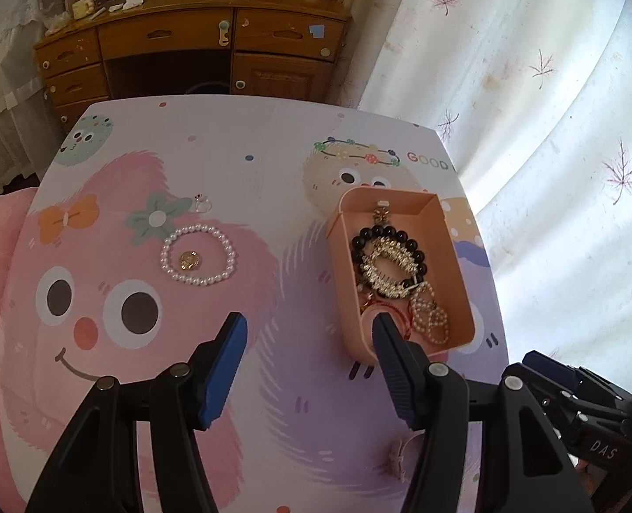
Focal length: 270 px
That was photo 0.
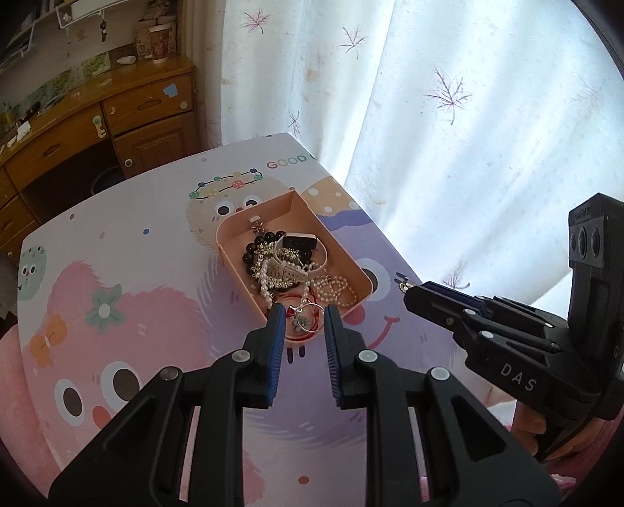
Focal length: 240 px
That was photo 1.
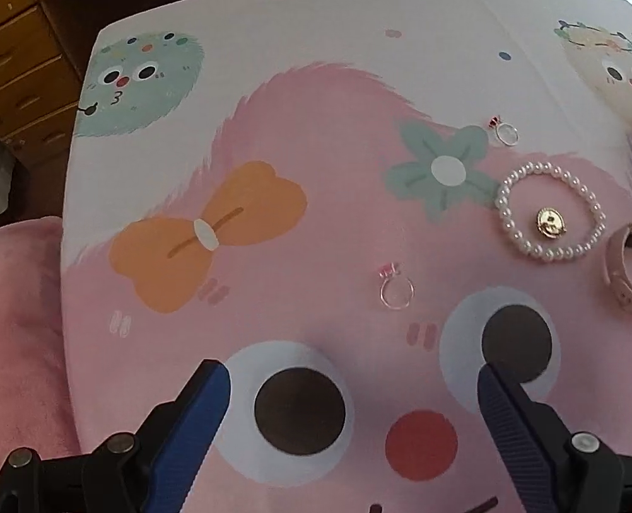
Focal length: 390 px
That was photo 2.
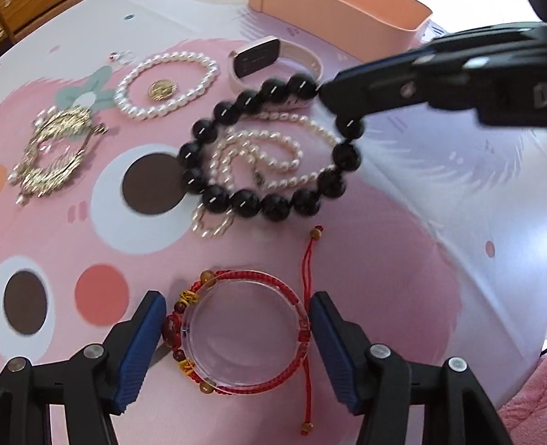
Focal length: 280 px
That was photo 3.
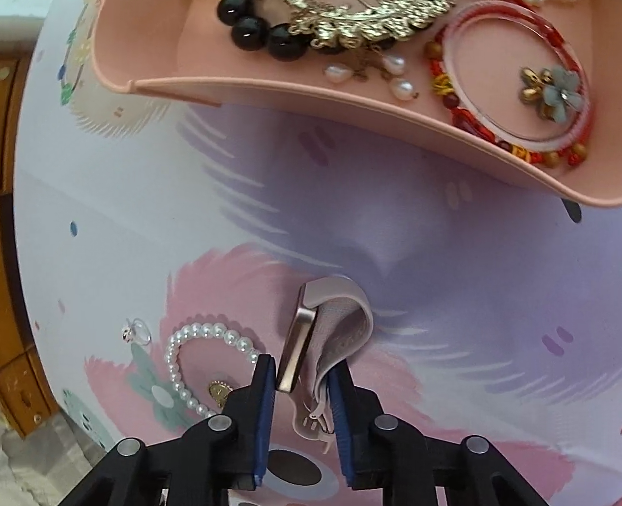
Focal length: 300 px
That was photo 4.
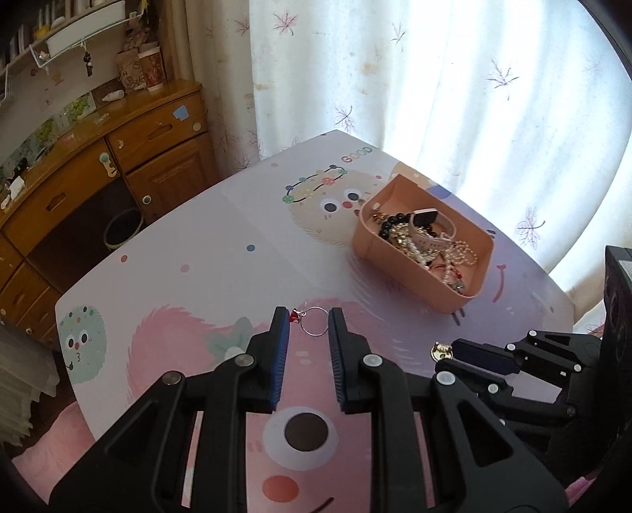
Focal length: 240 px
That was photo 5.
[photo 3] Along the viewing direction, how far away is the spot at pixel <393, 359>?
~2.9 in

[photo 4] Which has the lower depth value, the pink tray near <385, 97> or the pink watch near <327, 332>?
the pink tray

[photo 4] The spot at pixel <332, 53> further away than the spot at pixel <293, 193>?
nope

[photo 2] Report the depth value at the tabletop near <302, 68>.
~9.7 in

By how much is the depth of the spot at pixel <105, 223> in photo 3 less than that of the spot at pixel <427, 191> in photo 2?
2.7 in

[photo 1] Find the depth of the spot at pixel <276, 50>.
~15.9 in

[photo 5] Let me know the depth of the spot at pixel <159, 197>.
~29.6 in

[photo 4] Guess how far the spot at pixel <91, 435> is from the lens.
~11.1 in

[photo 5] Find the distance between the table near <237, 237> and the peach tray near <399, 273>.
~8.3 in

